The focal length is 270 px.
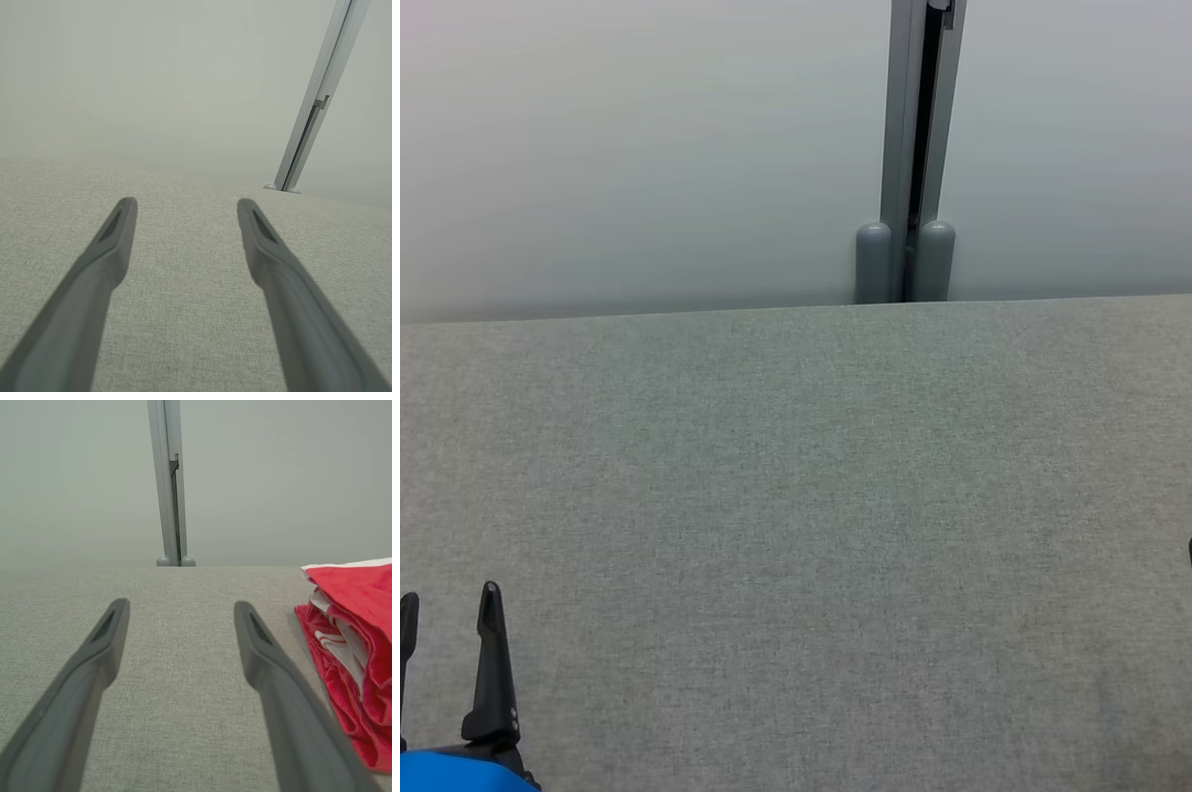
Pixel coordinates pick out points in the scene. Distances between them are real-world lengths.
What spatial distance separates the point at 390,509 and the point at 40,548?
0.911 metres

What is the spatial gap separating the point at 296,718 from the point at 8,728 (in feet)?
0.769

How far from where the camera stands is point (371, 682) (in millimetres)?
184

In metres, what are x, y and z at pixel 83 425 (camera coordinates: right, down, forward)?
(-0.250, -0.381, 0.574)

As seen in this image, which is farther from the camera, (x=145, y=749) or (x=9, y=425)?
(x=9, y=425)

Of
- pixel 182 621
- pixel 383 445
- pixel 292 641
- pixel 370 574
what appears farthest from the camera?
pixel 383 445

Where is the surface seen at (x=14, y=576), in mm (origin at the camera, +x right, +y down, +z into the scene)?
(-312, -33, 439)

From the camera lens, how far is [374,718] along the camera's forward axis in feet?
0.582

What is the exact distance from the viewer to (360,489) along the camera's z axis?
0.597 m

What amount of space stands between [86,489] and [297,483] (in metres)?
0.506

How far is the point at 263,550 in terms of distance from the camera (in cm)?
70.4

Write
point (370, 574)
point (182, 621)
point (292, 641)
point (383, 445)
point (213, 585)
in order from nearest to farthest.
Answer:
point (370, 574) → point (292, 641) → point (182, 621) → point (213, 585) → point (383, 445)

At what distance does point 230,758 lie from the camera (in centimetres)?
18.6

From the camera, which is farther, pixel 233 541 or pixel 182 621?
pixel 233 541

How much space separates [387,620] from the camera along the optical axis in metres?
0.191

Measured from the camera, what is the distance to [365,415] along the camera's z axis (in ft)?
1.703

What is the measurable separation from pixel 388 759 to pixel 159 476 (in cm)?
63.2

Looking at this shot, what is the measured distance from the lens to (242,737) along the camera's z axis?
0.644 feet

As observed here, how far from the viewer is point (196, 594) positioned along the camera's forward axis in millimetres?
356

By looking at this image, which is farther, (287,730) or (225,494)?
(225,494)

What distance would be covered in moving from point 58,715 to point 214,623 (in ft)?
0.811

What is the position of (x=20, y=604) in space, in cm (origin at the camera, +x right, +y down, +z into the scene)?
(-23.8, 1.1, 34.8)

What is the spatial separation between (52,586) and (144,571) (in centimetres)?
14.0
